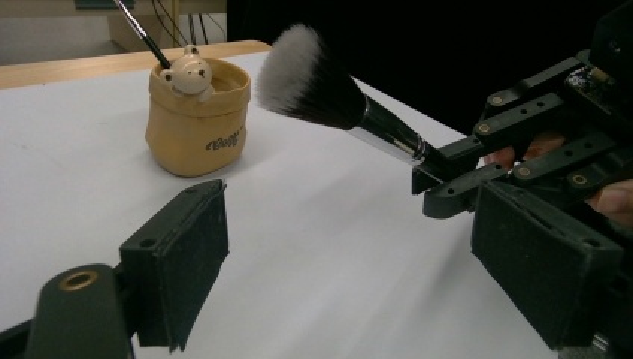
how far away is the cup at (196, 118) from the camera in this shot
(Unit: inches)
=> About 9.6 in
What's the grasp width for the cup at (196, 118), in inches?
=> About 2.9 in
